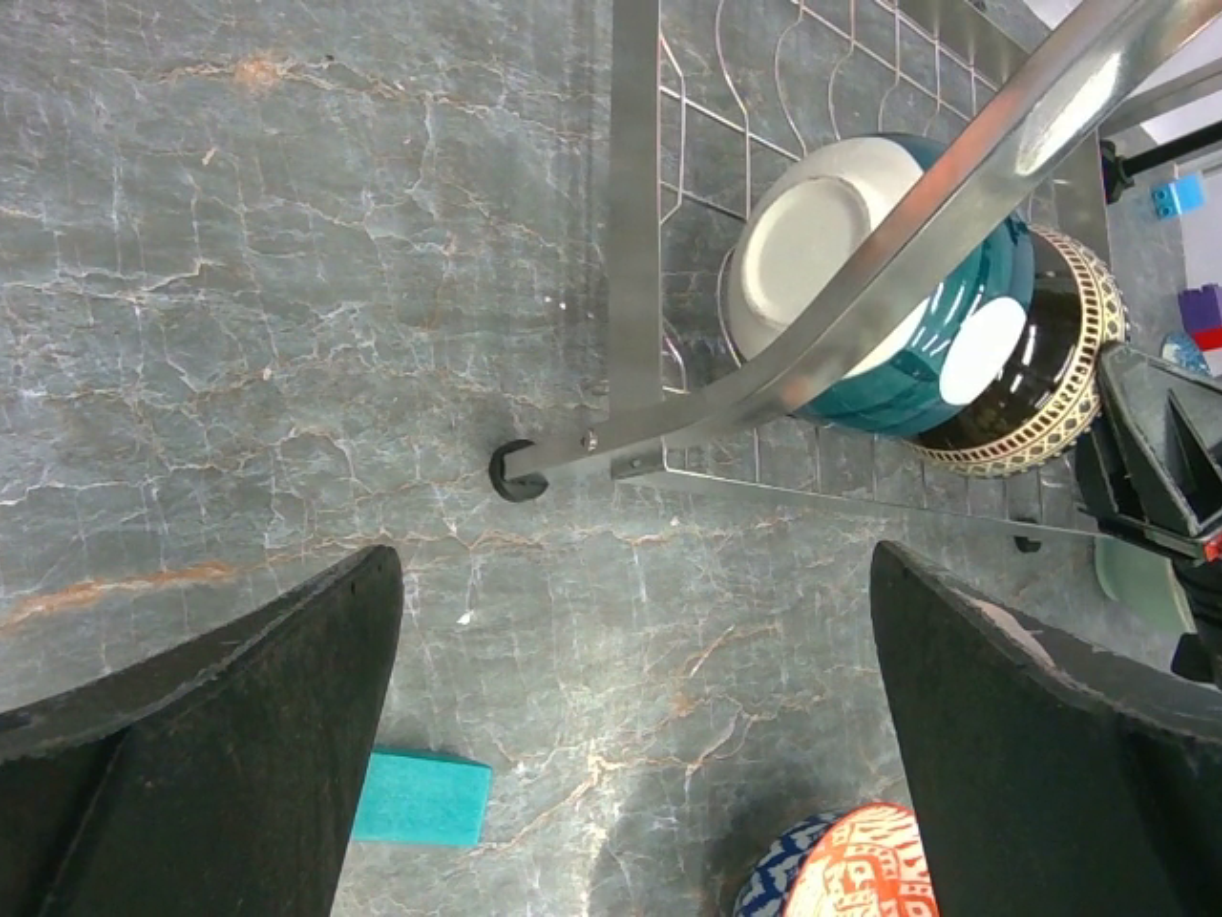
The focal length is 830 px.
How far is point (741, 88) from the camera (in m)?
0.431
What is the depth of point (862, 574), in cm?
43.5
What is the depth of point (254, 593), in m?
0.254
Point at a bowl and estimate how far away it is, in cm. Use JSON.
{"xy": [925, 371], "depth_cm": 27.9}
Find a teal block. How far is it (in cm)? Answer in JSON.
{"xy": [424, 793], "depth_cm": 25.2}
